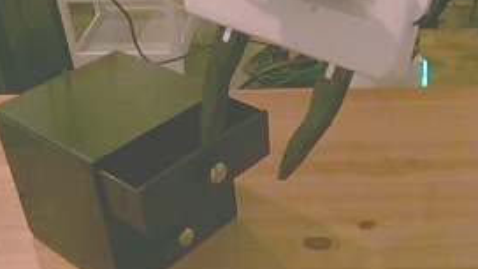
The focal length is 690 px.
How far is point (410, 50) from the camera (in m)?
0.52
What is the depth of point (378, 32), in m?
0.51
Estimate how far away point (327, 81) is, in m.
0.53
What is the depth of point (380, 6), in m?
0.51
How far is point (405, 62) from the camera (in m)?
0.51
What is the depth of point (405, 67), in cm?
51.7
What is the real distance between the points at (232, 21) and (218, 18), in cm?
1.5
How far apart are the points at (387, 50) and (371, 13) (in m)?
0.03
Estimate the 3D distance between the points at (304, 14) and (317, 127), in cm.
8.8
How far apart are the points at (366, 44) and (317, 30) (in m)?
0.04
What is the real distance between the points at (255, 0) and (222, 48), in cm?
4.9
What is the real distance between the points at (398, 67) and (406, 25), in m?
0.03
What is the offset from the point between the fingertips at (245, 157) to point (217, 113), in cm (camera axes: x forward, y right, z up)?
1.6, -2.5, 3.7
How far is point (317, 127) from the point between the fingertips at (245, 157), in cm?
7.2
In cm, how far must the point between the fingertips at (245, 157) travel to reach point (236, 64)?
8.0
